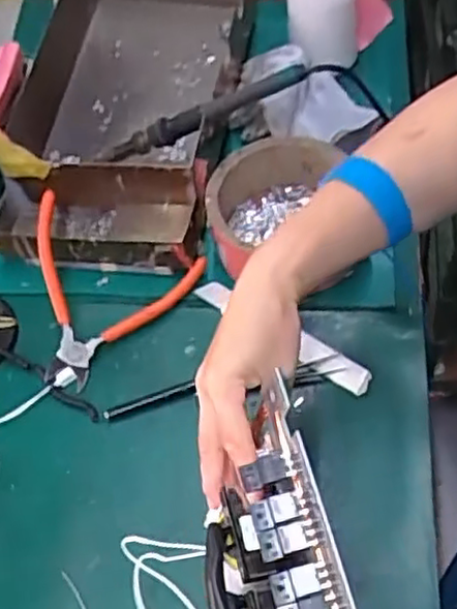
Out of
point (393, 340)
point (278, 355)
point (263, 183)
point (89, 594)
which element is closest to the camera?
point (278, 355)

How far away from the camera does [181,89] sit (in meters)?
0.737

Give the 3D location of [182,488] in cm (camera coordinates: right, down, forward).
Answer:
(-3.3, 13.3, 51.2)

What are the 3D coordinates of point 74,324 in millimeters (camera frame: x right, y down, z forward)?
(-122, 18, 596)

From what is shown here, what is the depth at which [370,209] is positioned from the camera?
44.0 cm

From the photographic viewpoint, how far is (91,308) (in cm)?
60.4

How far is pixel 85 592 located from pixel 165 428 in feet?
0.432

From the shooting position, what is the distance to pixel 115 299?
23.89 inches

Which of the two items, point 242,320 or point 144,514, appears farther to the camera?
point 144,514

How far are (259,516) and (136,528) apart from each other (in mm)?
157

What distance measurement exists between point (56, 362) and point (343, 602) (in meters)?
0.312

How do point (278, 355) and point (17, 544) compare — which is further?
point (17, 544)

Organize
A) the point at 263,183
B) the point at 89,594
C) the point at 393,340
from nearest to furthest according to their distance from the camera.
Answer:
the point at 89,594
the point at 393,340
the point at 263,183

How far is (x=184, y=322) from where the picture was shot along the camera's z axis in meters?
0.586

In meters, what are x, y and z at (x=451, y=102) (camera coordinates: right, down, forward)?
(0.133, -0.118, 0.441)

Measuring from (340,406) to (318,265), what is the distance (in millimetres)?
148

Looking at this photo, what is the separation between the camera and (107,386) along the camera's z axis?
21.93 inches

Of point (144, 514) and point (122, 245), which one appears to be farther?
point (122, 245)

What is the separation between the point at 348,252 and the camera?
44.4cm

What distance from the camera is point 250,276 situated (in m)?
0.431

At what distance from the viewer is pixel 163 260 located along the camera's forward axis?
1.956ft

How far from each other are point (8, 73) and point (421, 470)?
1.550ft

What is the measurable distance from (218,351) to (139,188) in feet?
0.753
